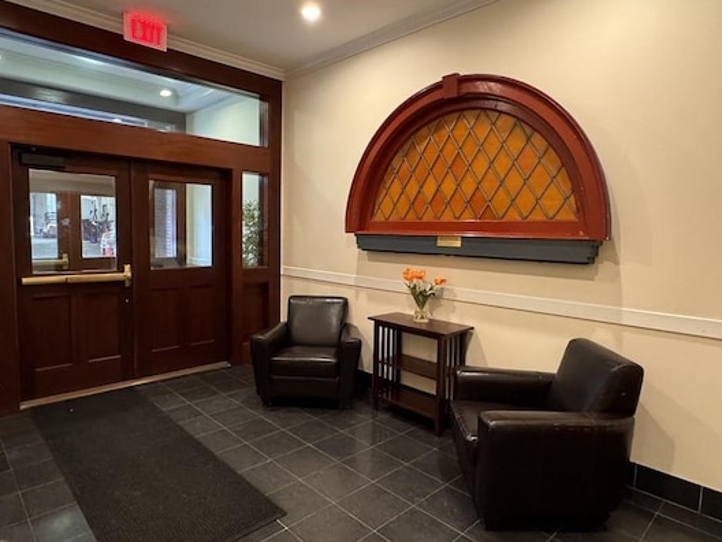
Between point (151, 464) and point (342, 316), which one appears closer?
point (151, 464)

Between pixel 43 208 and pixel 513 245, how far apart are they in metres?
3.75

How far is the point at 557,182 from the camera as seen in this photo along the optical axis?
2.90 meters

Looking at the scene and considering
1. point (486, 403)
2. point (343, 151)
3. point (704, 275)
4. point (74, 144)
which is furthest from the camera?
point (343, 151)

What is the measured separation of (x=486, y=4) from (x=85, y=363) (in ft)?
14.4

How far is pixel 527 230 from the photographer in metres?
3.03

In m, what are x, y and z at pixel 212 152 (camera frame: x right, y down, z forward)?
(-1.48, -1.18, 4.42)

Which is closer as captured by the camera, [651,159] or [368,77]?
[651,159]

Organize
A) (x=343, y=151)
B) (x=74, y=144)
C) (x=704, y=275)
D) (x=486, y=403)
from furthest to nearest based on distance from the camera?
(x=343, y=151), (x=74, y=144), (x=486, y=403), (x=704, y=275)

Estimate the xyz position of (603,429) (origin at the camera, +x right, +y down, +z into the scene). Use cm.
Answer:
(116, 76, 216)

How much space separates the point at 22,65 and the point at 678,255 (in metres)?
4.82

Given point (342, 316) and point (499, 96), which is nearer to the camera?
point (499, 96)

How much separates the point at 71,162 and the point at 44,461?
2360 mm

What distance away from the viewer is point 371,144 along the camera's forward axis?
394cm

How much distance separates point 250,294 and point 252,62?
8.02 feet

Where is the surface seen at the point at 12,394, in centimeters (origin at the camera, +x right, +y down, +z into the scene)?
(-274, 97, 350)

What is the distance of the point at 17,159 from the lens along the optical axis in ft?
11.5

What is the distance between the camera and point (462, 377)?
2.86 m

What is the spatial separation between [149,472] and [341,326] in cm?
192

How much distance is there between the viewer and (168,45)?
13.1 feet

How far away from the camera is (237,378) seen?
442cm

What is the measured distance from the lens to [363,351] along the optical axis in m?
4.31

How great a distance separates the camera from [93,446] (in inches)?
119
